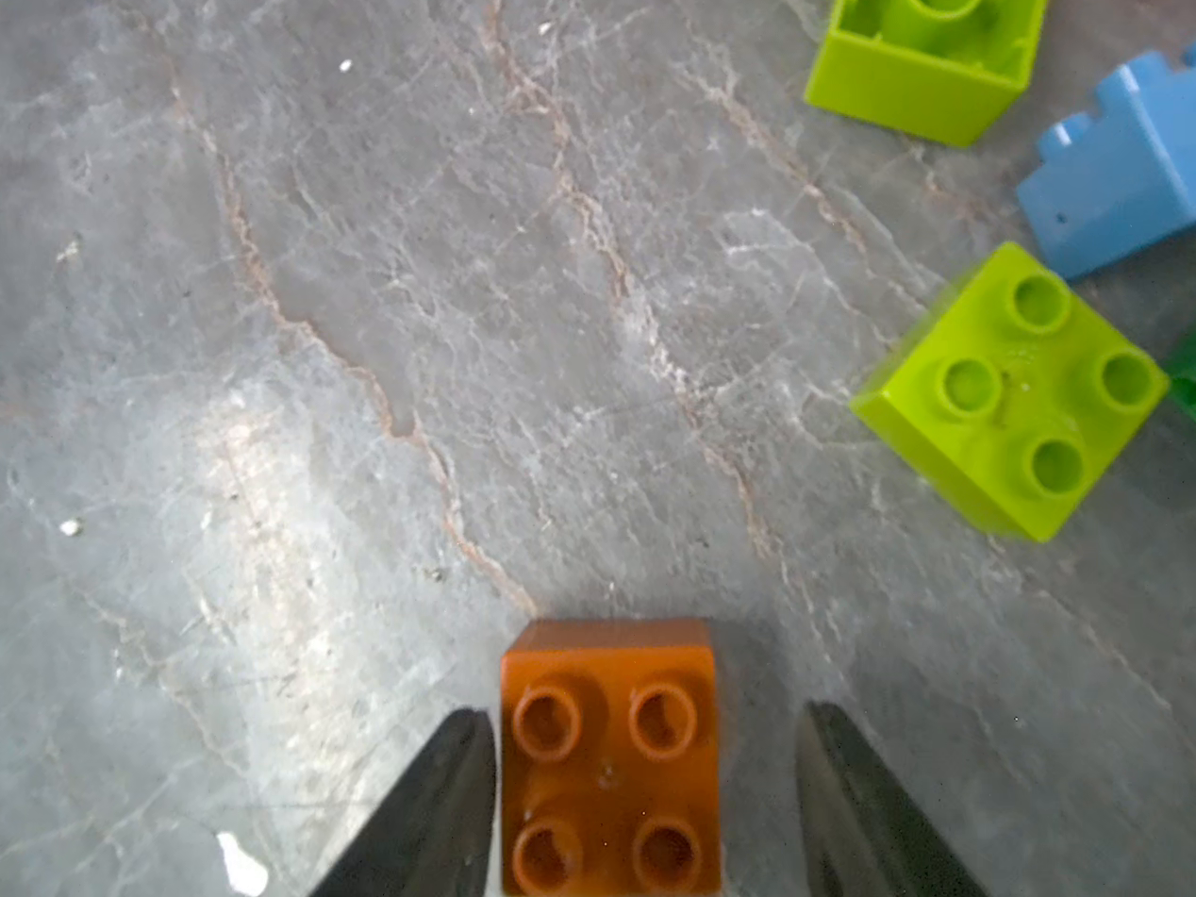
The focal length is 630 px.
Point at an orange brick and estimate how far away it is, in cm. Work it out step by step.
Position in the image: (613, 828)
Edges: (501, 760), (716, 759)
Size in pixels = sqrt((716 - 501)^2 + (760 - 759)^2) = 215 px
Physical size ≈ 2.9 cm
Distance from the camera = focal length * physical size / size in pixels = 630 * 2.9 / 215 = 8.5 cm
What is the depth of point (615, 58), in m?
0.13
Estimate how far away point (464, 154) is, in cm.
12.4
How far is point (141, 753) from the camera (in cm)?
11.1
